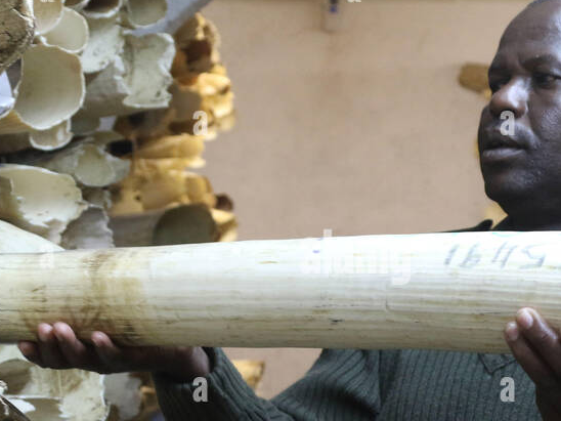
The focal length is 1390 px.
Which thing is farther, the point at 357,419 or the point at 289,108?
the point at 289,108

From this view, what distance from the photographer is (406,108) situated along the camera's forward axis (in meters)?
9.46

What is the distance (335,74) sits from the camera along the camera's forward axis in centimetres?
942

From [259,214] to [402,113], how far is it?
47.0 inches

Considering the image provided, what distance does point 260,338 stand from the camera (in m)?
1.51

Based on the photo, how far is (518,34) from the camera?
2.23 meters

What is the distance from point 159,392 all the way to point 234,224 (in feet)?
12.5

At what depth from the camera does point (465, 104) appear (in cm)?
947

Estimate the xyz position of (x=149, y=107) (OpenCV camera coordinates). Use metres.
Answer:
(-0.33, -0.26, 3.62)

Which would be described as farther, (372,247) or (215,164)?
(215,164)

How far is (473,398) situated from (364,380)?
9.1 inches

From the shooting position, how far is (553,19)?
2.20 meters

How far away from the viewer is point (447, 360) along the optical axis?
2.24 metres

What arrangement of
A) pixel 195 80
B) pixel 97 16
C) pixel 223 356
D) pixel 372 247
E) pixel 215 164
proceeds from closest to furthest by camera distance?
pixel 372 247
pixel 223 356
pixel 97 16
pixel 195 80
pixel 215 164

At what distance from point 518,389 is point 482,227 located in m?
0.33

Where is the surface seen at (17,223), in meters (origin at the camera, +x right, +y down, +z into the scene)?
(-0.50, 0.03, 2.67)

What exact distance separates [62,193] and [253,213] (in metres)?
6.57

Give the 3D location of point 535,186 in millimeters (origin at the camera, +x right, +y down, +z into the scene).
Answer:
(393, -37, 2124)

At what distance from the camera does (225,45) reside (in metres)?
9.22

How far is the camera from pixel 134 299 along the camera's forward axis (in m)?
1.56

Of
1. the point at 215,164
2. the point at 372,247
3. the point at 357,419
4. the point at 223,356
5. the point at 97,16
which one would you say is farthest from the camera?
the point at 215,164

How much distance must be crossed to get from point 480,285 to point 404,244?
10cm

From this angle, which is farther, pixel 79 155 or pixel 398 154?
pixel 398 154
